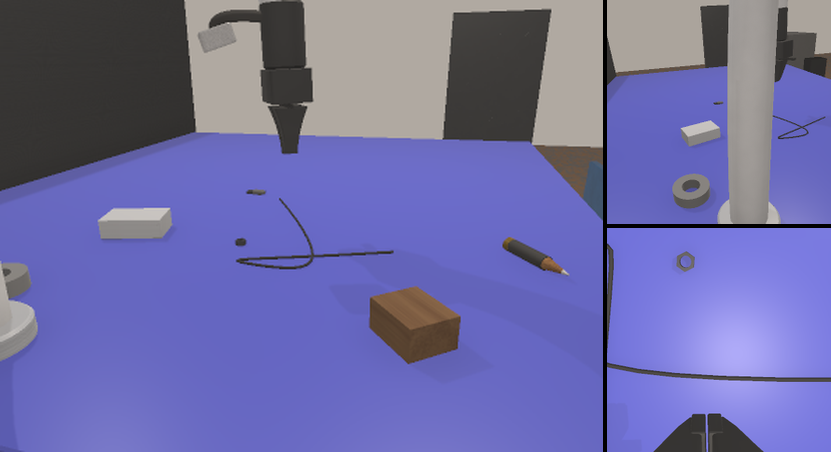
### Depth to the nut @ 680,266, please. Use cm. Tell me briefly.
The nut @ 680,266 sits about 23.6 cm away.

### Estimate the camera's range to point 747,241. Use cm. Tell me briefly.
Approximately 24.0 cm.

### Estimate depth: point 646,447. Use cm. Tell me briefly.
Its depth is about 28.4 cm.

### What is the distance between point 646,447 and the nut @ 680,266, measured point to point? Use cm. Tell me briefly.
Somewhere around 16.5 cm.

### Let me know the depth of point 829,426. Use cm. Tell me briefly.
28.4 cm from the camera.

